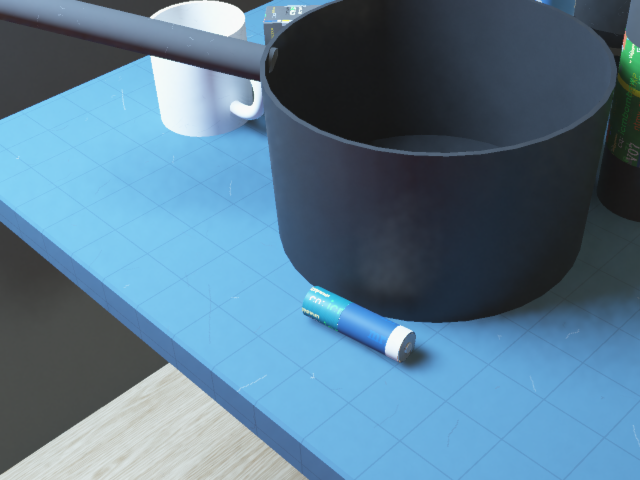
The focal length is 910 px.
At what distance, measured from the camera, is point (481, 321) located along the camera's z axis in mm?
517

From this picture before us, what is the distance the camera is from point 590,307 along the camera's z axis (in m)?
0.522

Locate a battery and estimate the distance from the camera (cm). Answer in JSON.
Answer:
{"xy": [359, 324], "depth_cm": 49.6}

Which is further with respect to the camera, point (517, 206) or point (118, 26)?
point (118, 26)

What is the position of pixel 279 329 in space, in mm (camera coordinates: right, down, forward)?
(-23, 51, 519)

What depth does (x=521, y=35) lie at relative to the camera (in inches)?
23.24

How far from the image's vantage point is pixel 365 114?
2.114ft

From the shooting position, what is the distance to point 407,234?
1.569 ft

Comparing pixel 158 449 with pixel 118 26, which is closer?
pixel 118 26

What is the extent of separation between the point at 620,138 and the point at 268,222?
8.90 inches

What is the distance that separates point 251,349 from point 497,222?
151 mm

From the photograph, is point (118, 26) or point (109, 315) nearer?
point (118, 26)

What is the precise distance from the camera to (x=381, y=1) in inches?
23.54

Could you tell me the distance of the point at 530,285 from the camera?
1.699ft

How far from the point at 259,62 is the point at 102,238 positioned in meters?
0.157

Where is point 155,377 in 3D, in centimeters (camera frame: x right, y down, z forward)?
(-24.4, 20.4, 135.6)

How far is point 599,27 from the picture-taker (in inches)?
27.97

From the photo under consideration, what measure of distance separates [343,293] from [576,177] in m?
0.145
